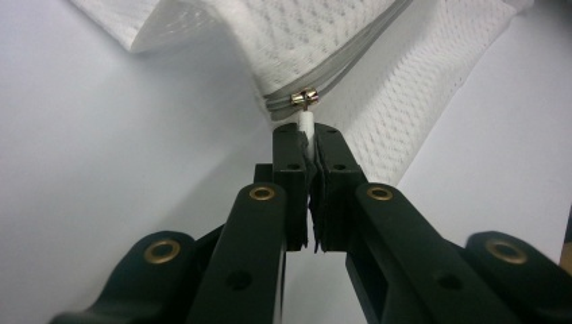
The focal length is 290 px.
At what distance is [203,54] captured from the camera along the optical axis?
0.159 metres

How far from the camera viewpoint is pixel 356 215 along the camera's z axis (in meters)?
0.074

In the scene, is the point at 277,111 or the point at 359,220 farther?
the point at 277,111

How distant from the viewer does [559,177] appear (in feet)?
0.626

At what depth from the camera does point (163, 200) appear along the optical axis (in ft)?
0.410

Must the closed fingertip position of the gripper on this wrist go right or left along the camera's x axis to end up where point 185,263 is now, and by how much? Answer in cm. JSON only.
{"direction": "left", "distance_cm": 2.4}

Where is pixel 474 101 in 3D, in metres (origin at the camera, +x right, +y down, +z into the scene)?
(0.129, -0.041, 0.200)

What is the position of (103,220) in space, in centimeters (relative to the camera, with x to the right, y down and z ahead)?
(-7.3, 2.3, 11.6)

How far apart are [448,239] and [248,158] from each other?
0.112 metres

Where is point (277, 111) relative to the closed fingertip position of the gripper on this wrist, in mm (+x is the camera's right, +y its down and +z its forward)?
(-8, -15, 4)

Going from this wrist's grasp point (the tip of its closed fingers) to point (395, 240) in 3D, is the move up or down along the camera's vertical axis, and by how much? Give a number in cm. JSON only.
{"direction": "down", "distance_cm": 2.1}

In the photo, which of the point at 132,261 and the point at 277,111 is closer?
the point at 132,261

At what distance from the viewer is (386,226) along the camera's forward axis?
0.064m

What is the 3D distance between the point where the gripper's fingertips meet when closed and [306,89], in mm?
25

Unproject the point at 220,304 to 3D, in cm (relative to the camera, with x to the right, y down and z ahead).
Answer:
(-1.0, 2.3, 4.6)

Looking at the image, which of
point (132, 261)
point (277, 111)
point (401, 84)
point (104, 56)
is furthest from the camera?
point (401, 84)

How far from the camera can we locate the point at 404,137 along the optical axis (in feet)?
0.556

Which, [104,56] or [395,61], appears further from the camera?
[395,61]

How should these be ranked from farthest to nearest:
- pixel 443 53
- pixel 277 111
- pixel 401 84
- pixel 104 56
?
pixel 443 53 → pixel 401 84 → pixel 104 56 → pixel 277 111

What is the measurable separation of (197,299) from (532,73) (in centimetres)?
29.3

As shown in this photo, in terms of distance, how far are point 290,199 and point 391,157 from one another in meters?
0.098

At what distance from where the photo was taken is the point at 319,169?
0.092m

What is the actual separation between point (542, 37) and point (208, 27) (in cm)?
28.6

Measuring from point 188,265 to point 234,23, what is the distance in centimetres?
7.6

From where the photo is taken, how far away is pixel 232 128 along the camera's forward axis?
0.146 metres

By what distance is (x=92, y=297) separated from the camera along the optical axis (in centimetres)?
10.6

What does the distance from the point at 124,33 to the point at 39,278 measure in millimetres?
117
